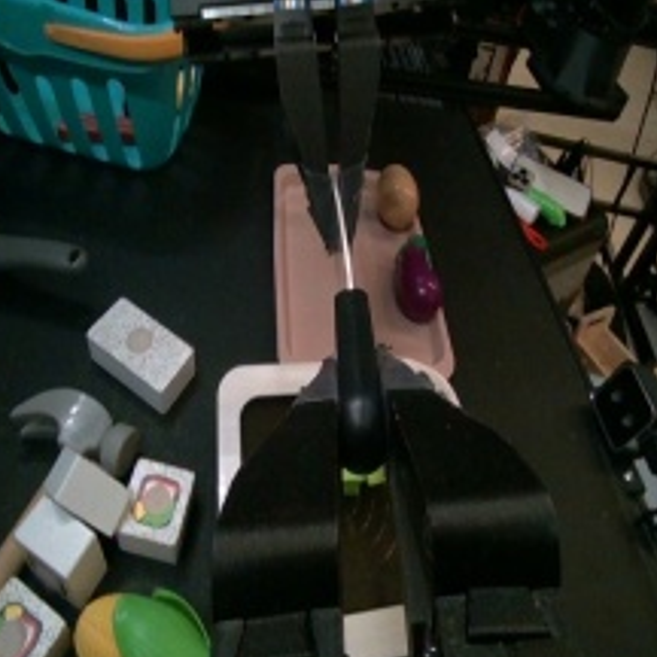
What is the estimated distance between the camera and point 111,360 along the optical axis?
37.2cm

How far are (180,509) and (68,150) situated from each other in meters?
0.35

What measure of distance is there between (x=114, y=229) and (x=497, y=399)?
387 millimetres

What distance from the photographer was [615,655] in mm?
330

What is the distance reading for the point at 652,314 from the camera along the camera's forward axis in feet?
5.76

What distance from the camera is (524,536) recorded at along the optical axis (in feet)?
0.23

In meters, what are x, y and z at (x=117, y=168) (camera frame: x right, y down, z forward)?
(-0.228, -0.130, 0.518)

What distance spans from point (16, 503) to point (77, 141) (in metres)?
0.29

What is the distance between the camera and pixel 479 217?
1.874ft

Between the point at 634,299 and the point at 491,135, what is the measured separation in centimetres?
112.8

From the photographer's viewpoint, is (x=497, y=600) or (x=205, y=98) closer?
(x=497, y=600)

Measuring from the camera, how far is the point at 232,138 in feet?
1.88

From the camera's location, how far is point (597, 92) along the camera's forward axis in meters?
0.76

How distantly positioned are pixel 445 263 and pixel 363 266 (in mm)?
98

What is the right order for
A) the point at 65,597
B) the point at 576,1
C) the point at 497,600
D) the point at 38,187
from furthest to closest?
1. the point at 576,1
2. the point at 38,187
3. the point at 65,597
4. the point at 497,600

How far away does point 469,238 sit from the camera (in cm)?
54.9

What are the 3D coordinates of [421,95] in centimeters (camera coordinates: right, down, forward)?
(14.3, -26.9, 71.9)

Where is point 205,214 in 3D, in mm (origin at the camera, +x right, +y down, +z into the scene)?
(-129, -90, 503)

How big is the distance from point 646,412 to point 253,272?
0.36 metres

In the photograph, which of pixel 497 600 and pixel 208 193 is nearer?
pixel 497 600

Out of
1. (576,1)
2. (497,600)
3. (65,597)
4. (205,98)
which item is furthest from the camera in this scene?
(576,1)

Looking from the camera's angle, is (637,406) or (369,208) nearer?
(637,406)

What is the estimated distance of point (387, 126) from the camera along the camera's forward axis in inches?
25.27
